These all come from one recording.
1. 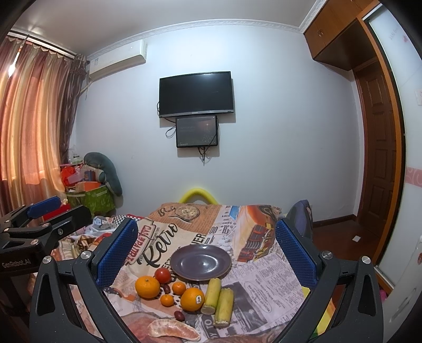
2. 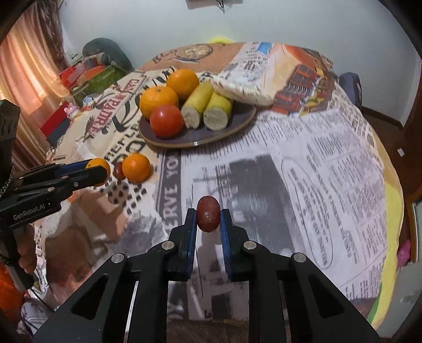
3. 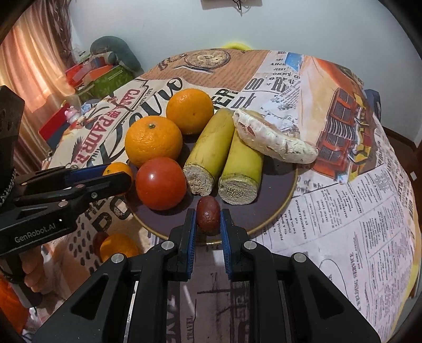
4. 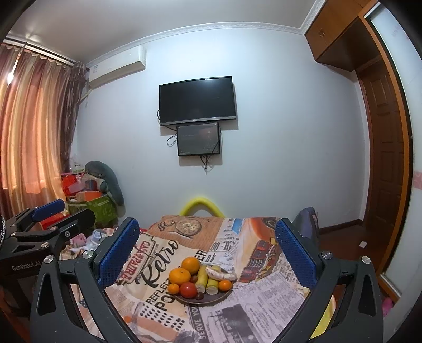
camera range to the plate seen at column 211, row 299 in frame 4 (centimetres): 35
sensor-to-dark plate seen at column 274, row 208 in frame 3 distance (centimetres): 13
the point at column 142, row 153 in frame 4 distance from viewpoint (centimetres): 160
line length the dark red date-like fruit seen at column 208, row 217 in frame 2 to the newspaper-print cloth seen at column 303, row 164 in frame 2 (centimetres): 14
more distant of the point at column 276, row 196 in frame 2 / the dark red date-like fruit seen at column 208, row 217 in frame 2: point at column 276, row 196 in frame 2
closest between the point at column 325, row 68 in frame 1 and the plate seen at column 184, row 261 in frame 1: plate seen at column 184, row 261 in frame 1
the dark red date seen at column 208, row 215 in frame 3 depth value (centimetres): 11
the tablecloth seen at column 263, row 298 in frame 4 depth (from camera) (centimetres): 34
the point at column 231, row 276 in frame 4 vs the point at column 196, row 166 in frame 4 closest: point at column 231, row 276 in frame 4
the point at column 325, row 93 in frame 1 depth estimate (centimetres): 134
